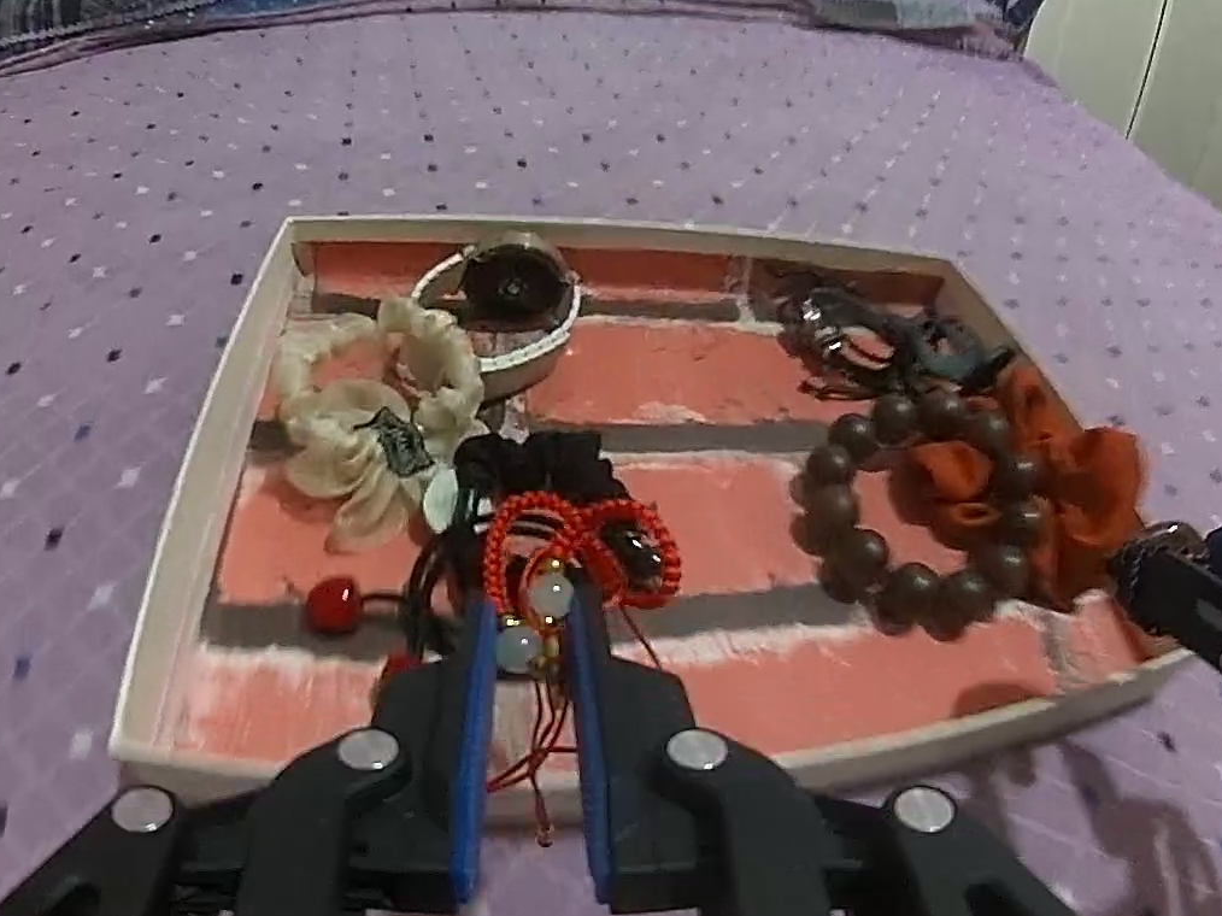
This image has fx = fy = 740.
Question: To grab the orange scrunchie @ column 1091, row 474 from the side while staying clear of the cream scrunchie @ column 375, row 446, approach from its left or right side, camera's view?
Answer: right

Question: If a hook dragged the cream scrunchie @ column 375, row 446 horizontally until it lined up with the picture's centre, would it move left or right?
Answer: right

